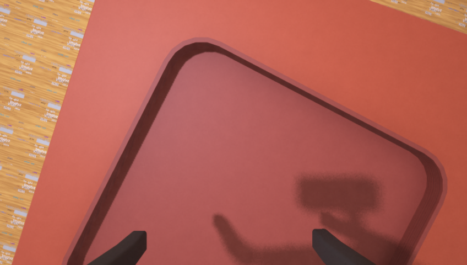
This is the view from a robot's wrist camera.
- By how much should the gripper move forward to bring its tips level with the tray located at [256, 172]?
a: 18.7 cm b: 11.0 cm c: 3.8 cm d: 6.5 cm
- b
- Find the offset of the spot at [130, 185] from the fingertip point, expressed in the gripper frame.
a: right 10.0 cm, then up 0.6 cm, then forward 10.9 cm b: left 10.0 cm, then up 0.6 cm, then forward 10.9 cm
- b
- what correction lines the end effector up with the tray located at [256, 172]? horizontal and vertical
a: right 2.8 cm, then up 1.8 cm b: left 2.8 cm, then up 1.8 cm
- a
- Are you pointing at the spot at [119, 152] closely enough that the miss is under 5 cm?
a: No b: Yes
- a
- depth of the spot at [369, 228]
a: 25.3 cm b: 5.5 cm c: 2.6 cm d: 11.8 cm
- a
